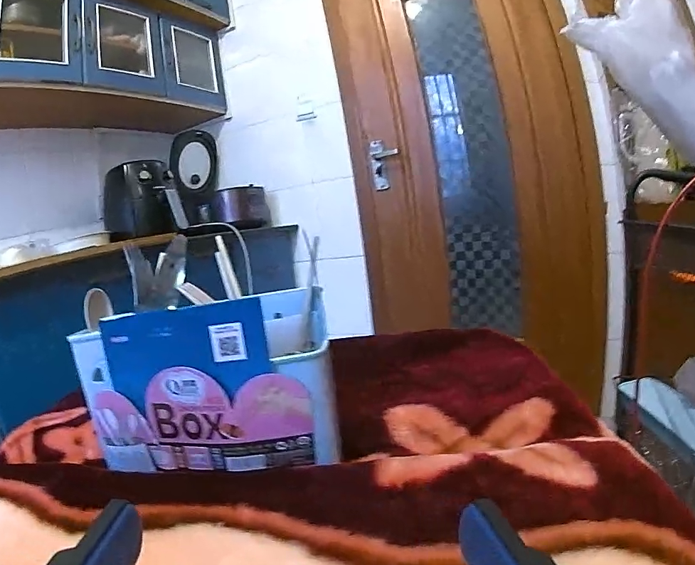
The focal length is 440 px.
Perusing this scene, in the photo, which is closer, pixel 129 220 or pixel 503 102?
pixel 129 220

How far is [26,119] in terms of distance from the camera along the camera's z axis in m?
1.046

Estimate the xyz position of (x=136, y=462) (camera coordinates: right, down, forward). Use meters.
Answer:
(-0.155, 0.128, 0.273)

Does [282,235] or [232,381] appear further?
[282,235]

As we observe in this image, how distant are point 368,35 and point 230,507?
5.295 ft

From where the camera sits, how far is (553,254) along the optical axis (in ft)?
4.455

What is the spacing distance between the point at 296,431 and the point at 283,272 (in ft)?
4.475

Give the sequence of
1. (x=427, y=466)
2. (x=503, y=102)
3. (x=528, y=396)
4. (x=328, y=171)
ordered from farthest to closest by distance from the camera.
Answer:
(x=328, y=171) → (x=503, y=102) → (x=528, y=396) → (x=427, y=466)

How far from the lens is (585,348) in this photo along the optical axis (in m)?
1.342

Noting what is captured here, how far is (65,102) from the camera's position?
1055mm

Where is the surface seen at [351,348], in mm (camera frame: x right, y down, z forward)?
(5, 82, 543)

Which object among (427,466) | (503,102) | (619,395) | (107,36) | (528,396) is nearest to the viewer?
(427,466)

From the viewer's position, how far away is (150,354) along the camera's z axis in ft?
0.851

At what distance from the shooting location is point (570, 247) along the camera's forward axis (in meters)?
1.331

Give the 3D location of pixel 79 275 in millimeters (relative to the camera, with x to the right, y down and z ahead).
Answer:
(-557, -42, 798)

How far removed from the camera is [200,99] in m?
1.525

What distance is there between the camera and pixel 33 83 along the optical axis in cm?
86.7

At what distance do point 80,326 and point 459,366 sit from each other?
29.94 inches

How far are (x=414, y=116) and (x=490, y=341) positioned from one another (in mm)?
1152

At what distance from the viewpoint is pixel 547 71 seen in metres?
1.258

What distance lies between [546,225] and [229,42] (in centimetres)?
143.7

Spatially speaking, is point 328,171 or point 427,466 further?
point 328,171

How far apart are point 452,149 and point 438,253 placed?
1.210 feet
